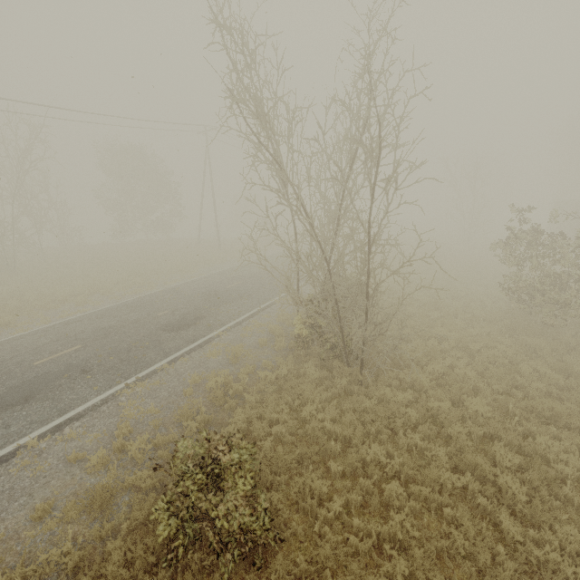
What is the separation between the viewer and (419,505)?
588 centimetres

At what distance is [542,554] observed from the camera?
516cm

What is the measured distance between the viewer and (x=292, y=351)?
470 inches

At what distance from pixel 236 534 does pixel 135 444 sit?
3217 mm

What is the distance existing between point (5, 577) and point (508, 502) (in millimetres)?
9113

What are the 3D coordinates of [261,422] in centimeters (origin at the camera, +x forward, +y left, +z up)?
(841, 83, -385)

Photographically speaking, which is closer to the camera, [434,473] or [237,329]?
[434,473]

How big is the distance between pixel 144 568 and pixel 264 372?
5.28 metres

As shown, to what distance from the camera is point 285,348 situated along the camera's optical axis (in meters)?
12.1

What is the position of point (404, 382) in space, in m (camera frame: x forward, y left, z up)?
(9.84, -3.89, -3.15)

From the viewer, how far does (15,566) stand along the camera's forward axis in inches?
197

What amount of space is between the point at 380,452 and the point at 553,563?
315 cm

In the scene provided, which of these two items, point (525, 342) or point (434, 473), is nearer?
point (434, 473)

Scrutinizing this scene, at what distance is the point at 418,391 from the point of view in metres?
9.64

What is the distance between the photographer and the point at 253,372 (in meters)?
10.3

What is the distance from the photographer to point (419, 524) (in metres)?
5.66

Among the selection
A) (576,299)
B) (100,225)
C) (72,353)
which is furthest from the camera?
(100,225)

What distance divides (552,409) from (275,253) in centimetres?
2430

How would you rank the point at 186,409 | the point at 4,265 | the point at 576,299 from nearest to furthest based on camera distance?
1. the point at 186,409
2. the point at 576,299
3. the point at 4,265

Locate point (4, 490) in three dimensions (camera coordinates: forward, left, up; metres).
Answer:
(6.26, 6.17, -4.33)

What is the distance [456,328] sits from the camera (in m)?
13.6

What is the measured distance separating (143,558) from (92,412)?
490 cm
